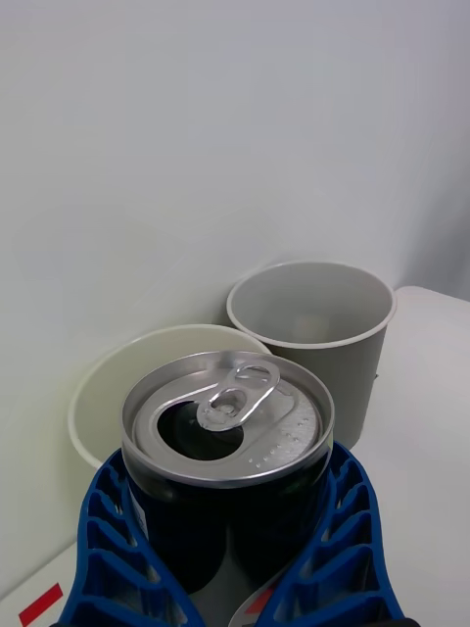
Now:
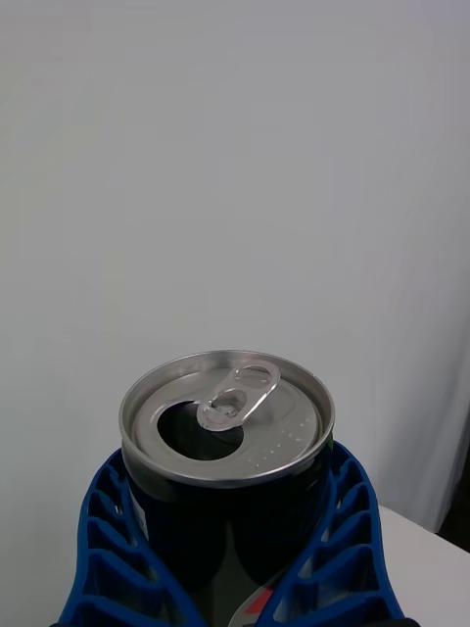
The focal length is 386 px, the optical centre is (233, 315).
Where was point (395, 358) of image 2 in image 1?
[416, 156]
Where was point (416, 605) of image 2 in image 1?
[429, 329]
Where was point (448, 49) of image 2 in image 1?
out of view
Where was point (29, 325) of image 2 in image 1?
[188, 101]
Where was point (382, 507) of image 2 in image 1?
[413, 286]
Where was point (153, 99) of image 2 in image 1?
out of view
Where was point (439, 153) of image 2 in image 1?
out of view
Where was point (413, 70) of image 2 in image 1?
out of view
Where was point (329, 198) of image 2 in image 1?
[346, 13]
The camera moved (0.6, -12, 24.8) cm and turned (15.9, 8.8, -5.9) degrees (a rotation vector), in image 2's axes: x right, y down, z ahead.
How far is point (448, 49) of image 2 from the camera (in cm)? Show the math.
Same point in image 1: out of view, so can't triangulate
Depth ~ 46.2 cm
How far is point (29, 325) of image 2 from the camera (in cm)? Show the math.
Same point in image 1: (188, 101)
Lens distortion: small
Without the rotation = (188, 101) rotated by (-15.9, -8.8, 5.9) degrees = (150, 216)
Shift in x = 150 - 29 = 121 px
Pixels from centre = 150 - 233 = -83 px
Depth = (focal length * move right - pixels from centre * move ahead) / shift = (386 * 0.6 - (-83) * 24.8) / 121 = (231.6 - (-2058.4)) / 121 = 2290 / 121 = 18.9 cm
